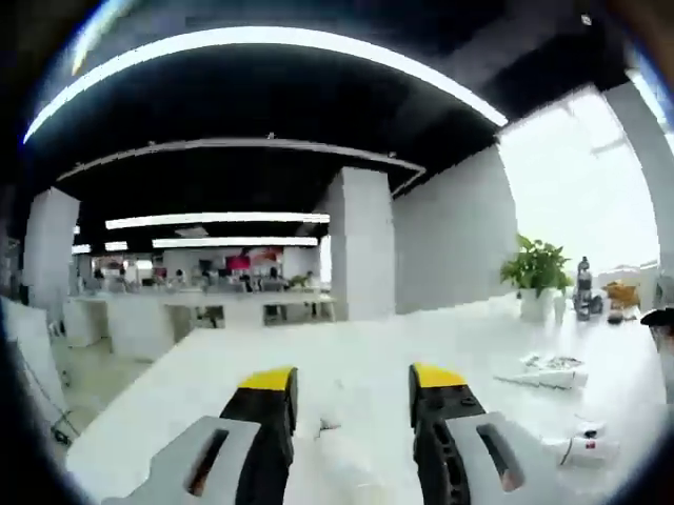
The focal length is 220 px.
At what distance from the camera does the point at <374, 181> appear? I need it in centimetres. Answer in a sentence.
The point at <374, 181> sits 300.9 centimetres from the camera.

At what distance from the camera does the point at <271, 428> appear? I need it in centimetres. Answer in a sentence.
The point at <271, 428> sits 5.7 centimetres from the camera.

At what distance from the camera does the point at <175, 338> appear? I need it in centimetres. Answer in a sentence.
The point at <175, 338> sits 180.2 centimetres from the camera.

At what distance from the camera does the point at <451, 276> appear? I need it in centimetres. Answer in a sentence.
The point at <451, 276> sits 299.2 centimetres from the camera.

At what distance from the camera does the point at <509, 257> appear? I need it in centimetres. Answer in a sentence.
The point at <509, 257> sits 207.2 centimetres from the camera.

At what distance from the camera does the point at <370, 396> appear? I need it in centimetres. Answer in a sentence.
The point at <370, 396> sits 39.0 centimetres from the camera.

